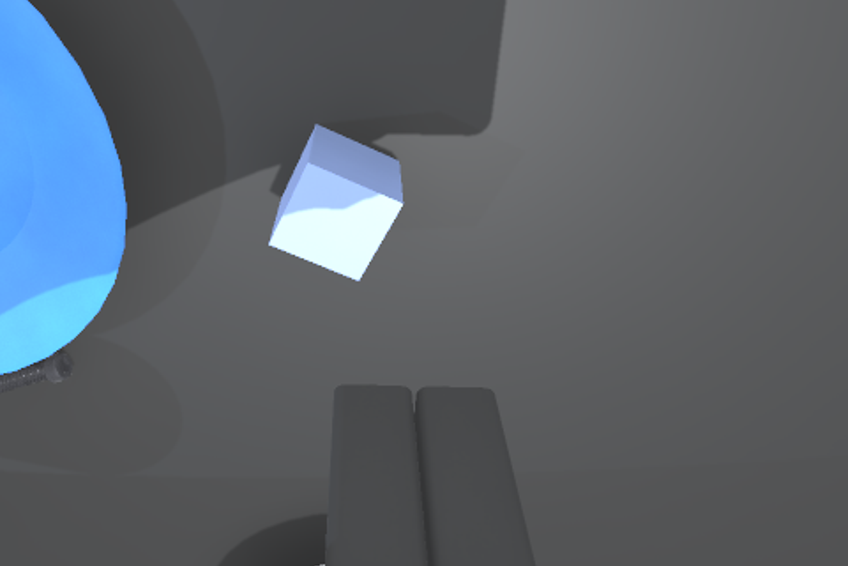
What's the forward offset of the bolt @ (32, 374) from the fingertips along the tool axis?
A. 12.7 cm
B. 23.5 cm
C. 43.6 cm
A.
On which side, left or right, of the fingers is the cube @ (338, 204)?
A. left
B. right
A.
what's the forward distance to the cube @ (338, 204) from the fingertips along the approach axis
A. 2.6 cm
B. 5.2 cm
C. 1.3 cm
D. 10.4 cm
D.
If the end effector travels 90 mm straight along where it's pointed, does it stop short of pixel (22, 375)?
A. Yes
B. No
A.
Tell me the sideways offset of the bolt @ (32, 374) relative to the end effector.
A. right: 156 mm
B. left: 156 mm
B.
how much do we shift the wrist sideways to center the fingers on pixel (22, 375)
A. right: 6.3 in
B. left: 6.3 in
B.
